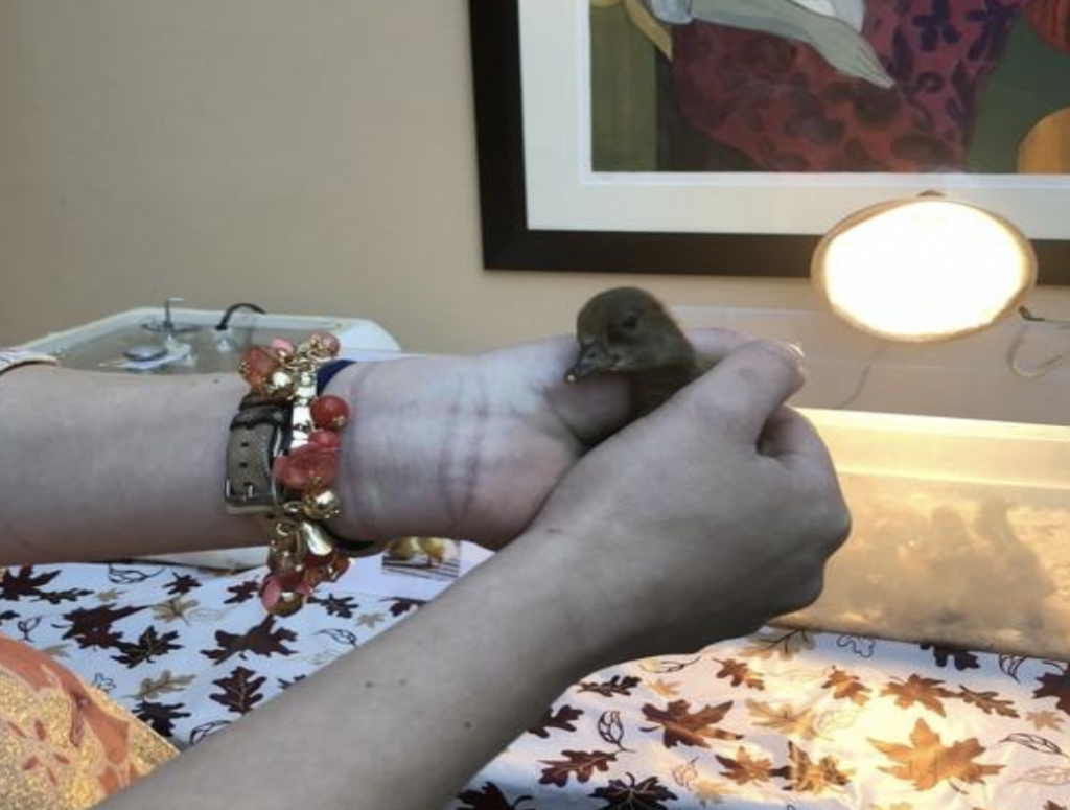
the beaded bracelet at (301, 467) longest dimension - 9.5cm
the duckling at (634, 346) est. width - 4.7cm
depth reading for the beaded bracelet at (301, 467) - 56.8cm
